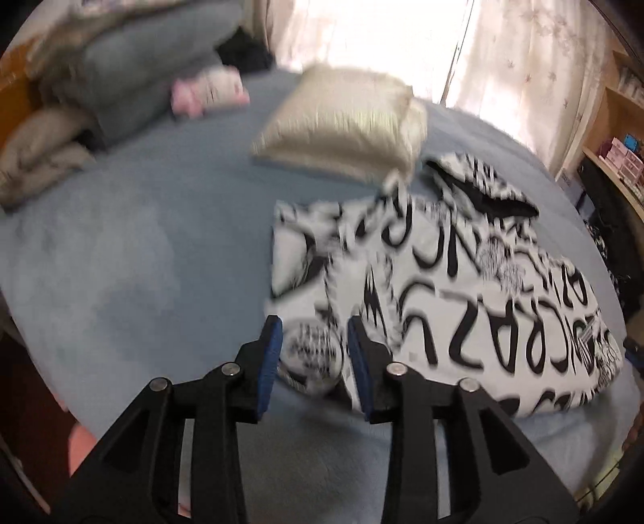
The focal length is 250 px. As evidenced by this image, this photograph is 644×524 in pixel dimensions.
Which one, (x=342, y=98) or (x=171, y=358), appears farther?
(x=342, y=98)

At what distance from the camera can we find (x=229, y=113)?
64.3 centimetres

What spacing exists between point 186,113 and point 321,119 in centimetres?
50.1

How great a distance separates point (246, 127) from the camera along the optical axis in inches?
22.78

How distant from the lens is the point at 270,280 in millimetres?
285

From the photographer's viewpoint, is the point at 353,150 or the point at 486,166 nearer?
the point at 353,150

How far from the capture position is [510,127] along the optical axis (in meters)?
1.073

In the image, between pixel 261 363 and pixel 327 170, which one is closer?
pixel 261 363

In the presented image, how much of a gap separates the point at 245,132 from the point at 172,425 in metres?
0.637

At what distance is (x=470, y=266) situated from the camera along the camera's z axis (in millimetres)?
309

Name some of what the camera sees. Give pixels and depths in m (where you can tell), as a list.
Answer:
- black-and-white printed garment [443, 290]
- pink-and-white soft toy [209, 91]: 0.582 m

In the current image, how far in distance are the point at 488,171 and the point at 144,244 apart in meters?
0.805

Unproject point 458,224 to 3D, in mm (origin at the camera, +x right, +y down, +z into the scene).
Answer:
(231, -56, 359)

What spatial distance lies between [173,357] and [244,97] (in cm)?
77.4

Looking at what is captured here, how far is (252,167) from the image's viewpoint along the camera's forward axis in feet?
1.476

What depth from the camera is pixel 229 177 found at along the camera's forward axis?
16.49 inches

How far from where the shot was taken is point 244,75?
41.00 inches

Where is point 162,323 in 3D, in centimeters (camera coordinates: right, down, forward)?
(-16.6, 7.0, 22.4)
